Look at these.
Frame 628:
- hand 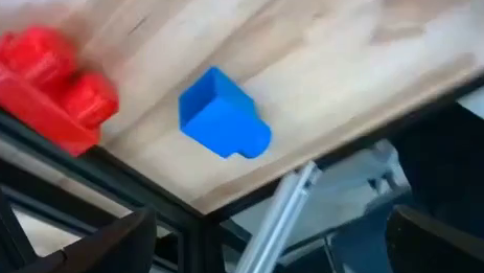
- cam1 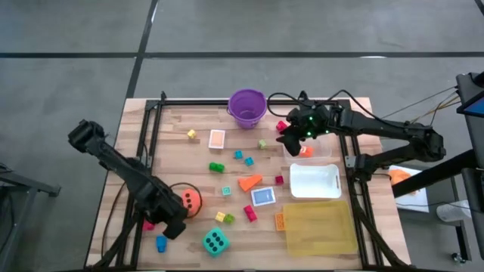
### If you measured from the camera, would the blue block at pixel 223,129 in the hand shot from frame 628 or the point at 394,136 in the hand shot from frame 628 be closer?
blue block at pixel 223,129 in the hand shot from frame 628

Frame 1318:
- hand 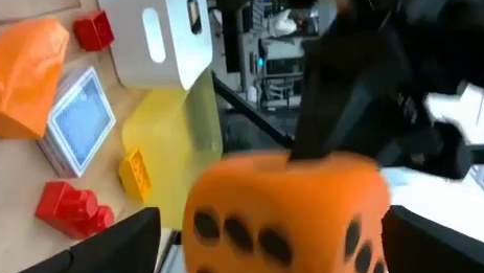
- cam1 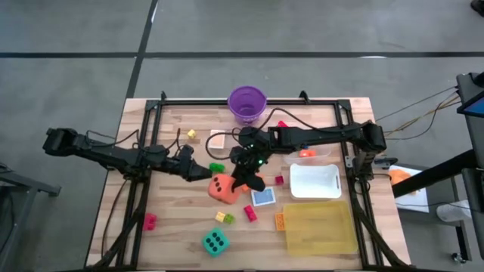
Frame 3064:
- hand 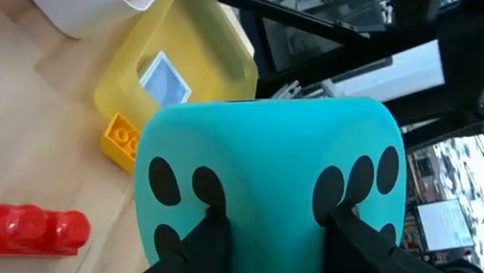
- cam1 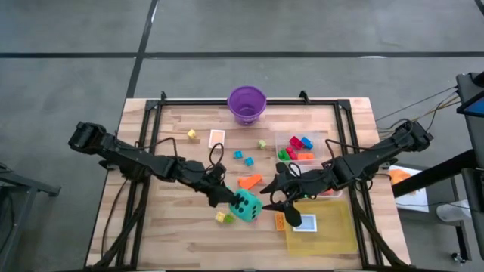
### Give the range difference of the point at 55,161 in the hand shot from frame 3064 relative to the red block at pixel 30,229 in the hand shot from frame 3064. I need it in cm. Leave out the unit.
6.9

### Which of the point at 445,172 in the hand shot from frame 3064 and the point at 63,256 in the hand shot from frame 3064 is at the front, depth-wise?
point at 63,256 in the hand shot from frame 3064

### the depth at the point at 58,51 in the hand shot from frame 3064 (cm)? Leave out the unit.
30.7

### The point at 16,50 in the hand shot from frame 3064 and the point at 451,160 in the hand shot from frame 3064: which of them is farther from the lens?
point at 451,160 in the hand shot from frame 3064

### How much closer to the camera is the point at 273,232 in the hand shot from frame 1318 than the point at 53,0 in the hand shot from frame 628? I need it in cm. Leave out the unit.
4.2

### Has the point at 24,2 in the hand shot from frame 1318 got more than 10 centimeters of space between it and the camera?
yes

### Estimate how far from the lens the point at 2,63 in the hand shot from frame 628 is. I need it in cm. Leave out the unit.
15.7

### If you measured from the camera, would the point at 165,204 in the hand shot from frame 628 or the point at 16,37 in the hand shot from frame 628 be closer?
point at 16,37 in the hand shot from frame 628

